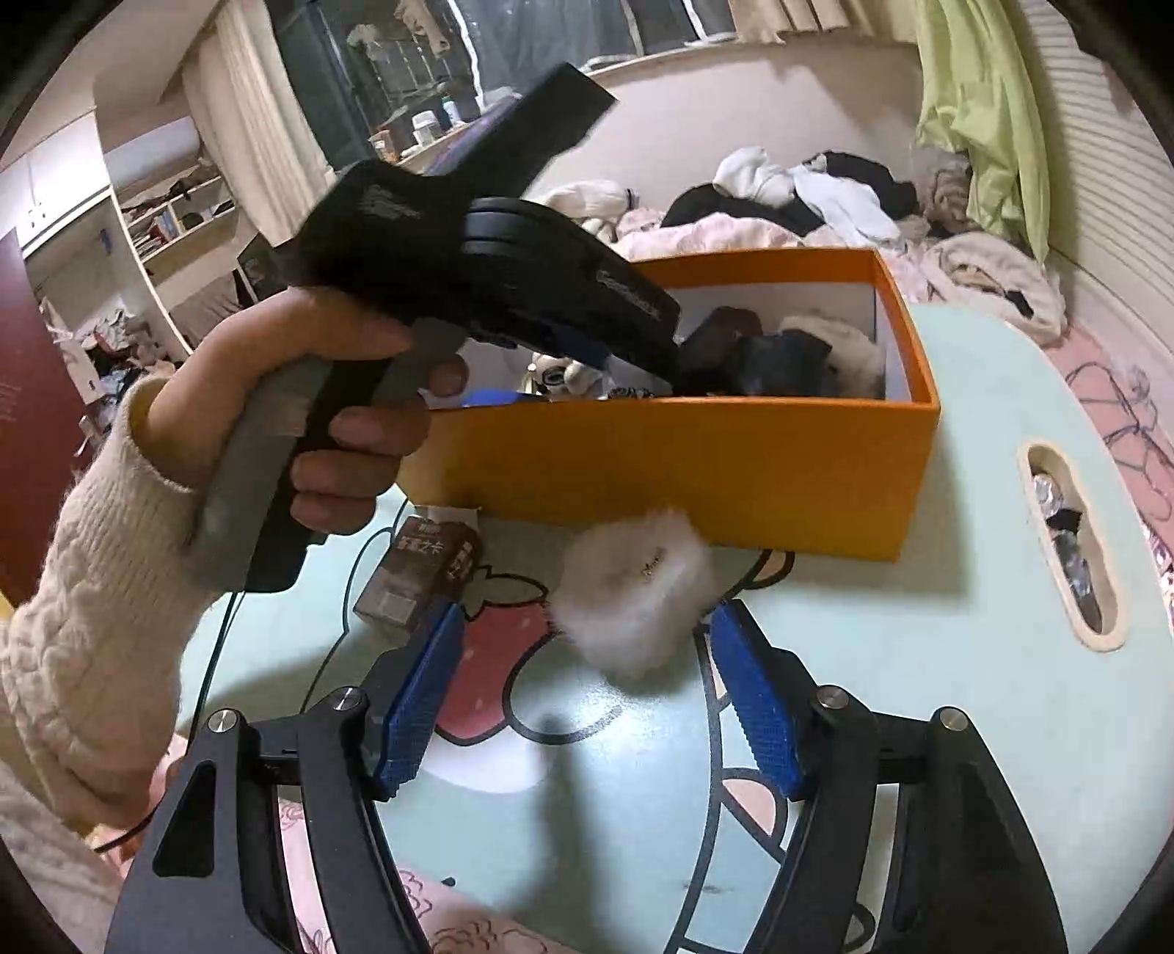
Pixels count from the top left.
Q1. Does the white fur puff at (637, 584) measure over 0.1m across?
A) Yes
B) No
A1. B

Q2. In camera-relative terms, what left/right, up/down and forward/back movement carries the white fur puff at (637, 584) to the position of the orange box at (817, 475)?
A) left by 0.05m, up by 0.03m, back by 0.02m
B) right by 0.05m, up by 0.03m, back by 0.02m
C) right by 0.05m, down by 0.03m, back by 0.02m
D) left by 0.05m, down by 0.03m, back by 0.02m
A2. B

